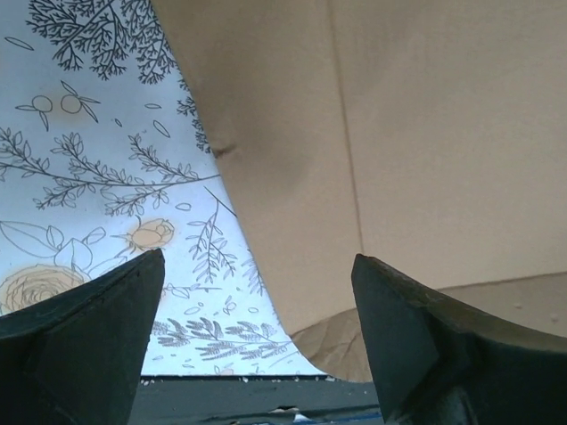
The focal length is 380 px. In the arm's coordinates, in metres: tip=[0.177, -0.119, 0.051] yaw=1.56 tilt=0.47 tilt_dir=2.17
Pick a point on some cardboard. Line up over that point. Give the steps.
Cardboard: at (418, 119)
Spot straight below the gripper: (221, 205)
Gap right in the picture: about 0.086 m
Gap up in the picture: about 0.039 m
Picture right, in the arm's axes = (cos(yaw), sin(yaw)) = (cos(1.56), sin(1.56)) = (0.011, 1.000)
Picture up, in the arm's axes = (-sin(yaw), cos(yaw)) = (-1.000, 0.011)
Move = gap right * picture right + gap up * picture up = 0.086 * (0.011, 1.000) + 0.039 * (-1.000, 0.011) = (-0.038, 0.086) m
New position = tip + move = (0.177, -0.119) + (-0.038, 0.086) = (0.139, -0.033) m
Length of the move = sqrt((-0.038)^2 + 0.086^2) = 0.094 m
Lined up before moving (within 0.02 m)? 0.094 >= 0.02, so no
